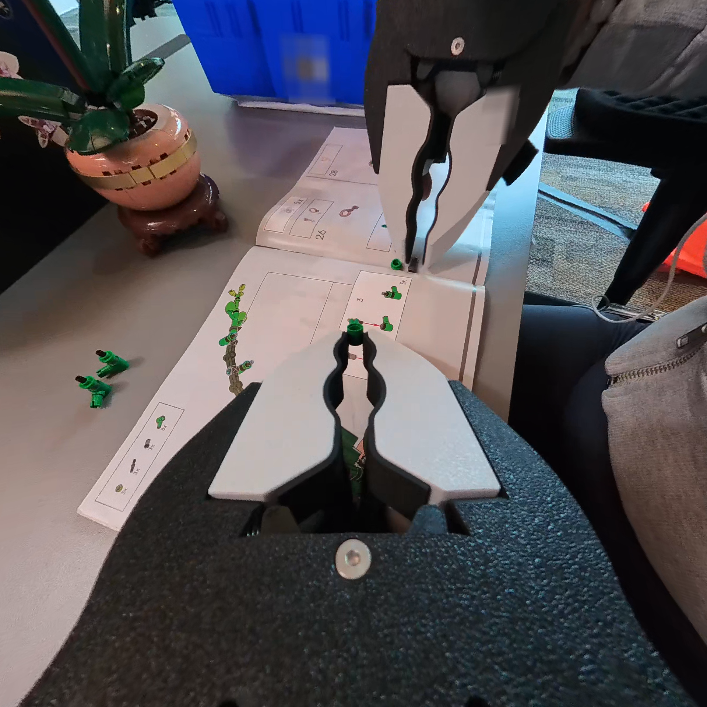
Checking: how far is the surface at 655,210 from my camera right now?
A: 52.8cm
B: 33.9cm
B: 33.9cm
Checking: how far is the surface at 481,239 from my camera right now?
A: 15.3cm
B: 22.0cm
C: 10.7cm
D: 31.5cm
B: 22.0cm
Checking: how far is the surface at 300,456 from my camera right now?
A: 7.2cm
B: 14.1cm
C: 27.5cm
A: 7.2cm
